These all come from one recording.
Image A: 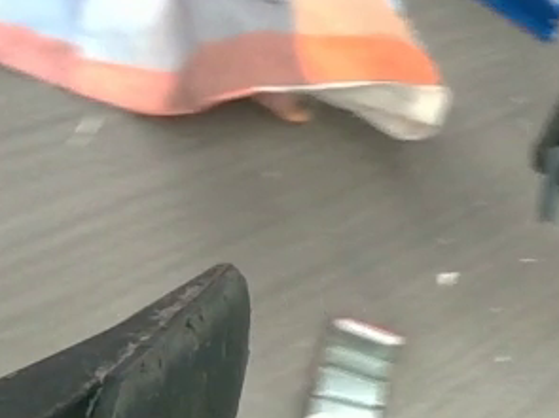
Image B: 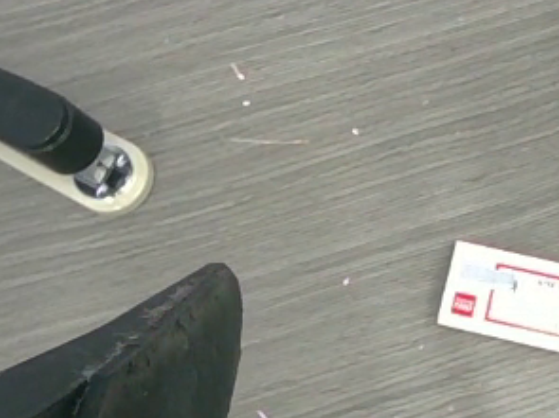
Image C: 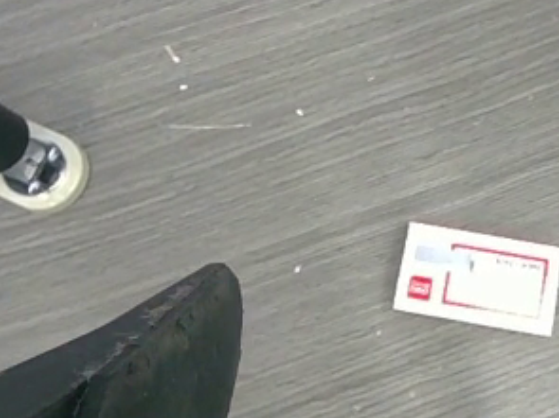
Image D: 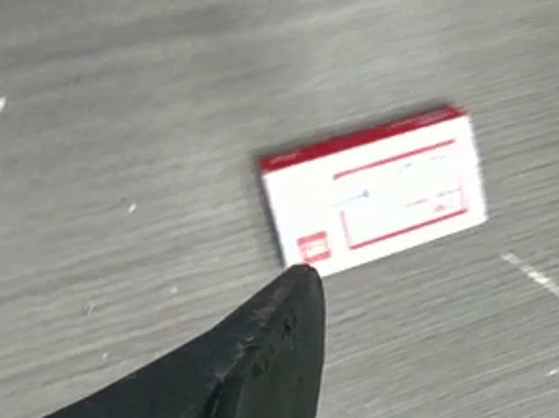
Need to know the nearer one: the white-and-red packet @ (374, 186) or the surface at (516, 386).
The white-and-red packet @ (374, 186)
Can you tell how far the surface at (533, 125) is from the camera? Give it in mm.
About 277 mm
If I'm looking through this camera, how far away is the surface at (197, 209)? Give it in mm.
About 263 mm
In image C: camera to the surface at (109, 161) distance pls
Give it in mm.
About 395 mm
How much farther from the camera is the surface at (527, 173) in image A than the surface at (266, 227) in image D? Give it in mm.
305 mm
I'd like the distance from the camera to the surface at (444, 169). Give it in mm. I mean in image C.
About 367 mm
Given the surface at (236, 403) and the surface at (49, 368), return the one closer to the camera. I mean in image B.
The surface at (49, 368)
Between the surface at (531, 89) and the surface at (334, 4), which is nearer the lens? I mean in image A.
The surface at (334, 4)
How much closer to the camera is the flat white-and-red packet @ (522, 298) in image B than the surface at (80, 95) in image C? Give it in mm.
57 mm
